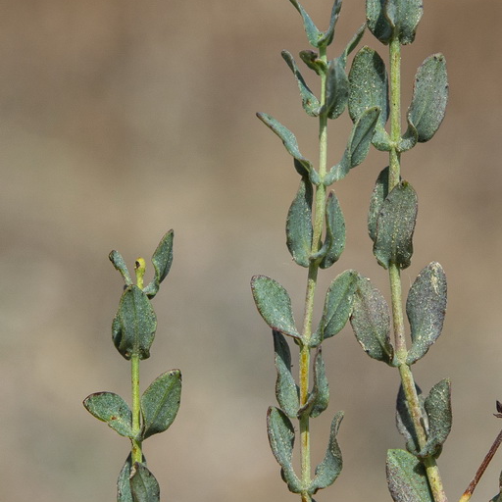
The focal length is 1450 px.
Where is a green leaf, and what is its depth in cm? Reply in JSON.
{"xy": [426, 310], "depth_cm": 14.6}
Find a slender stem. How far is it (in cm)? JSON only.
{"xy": [139, 459], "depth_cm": 14.2}
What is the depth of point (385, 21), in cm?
14.3
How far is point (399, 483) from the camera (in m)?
0.141
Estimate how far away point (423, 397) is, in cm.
14.7
